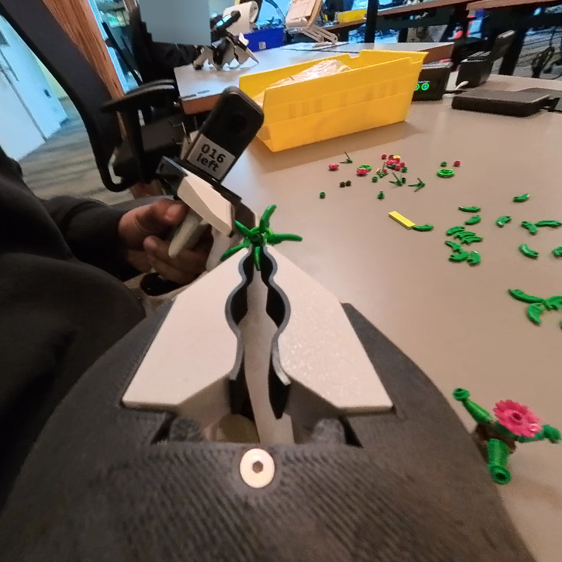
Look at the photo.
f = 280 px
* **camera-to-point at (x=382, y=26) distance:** 2.55 m.
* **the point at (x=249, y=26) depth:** 1.88 m.
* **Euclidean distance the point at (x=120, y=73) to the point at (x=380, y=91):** 5.35 m.
